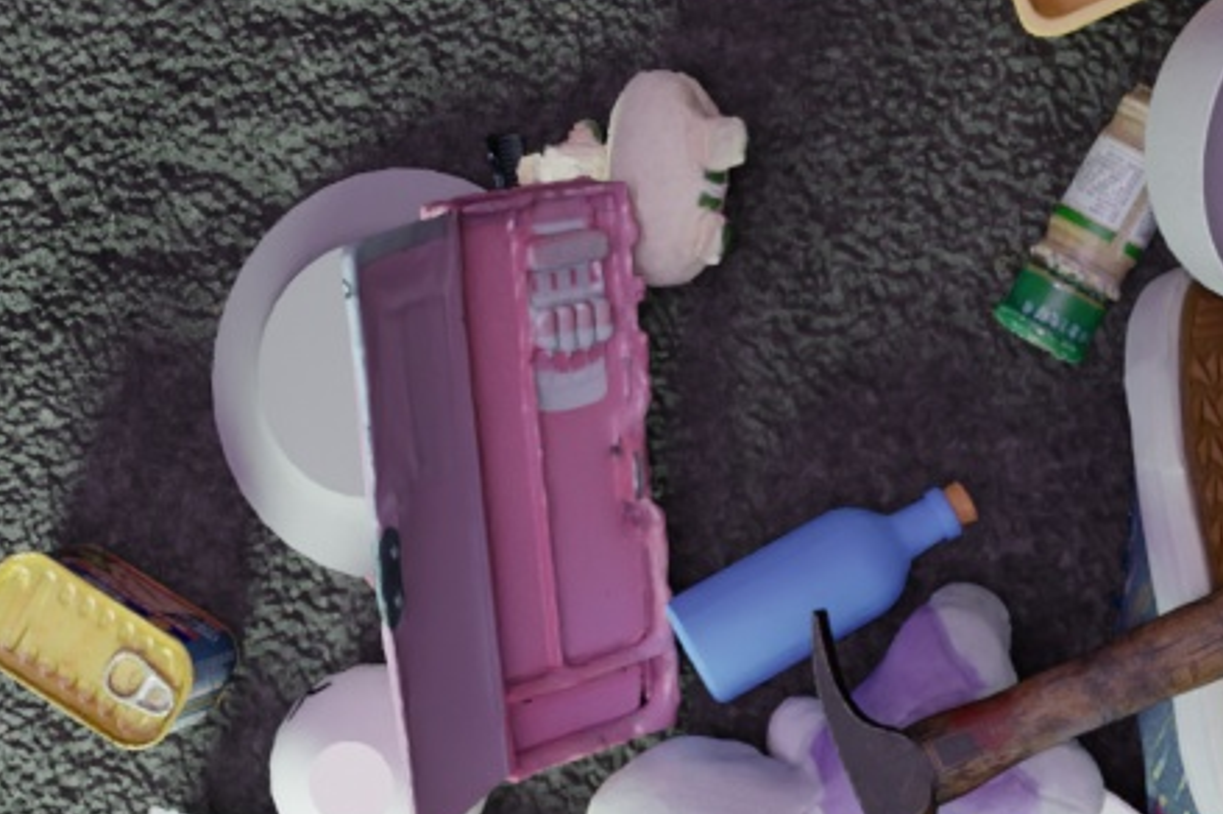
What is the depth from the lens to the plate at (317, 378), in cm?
106.7
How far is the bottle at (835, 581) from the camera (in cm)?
104.4
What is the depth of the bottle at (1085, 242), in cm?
102.0
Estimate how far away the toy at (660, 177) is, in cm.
104.3
